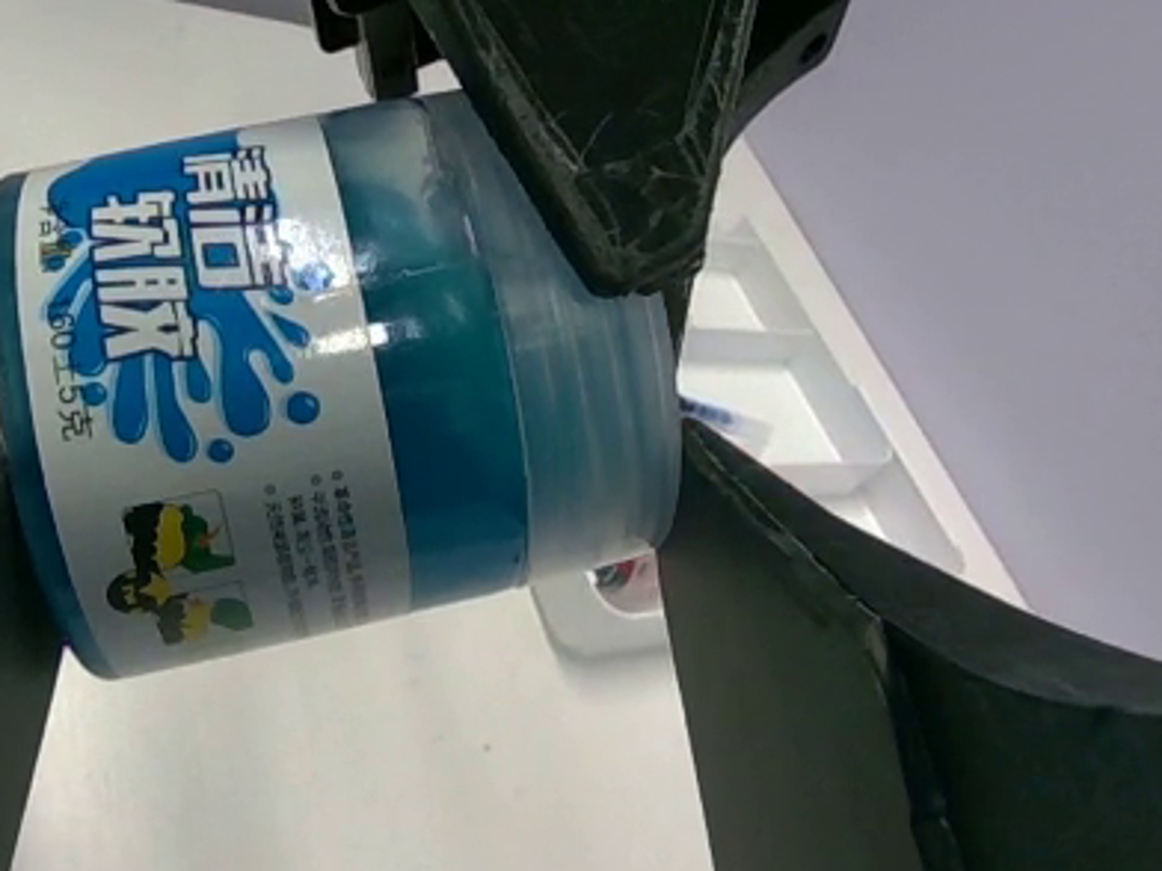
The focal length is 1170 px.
From where the picture was taken, the blue-lidded tub is about 4.5 inches away.
The span of the blue-lidded tub from edge to edge is 2.6 inches.
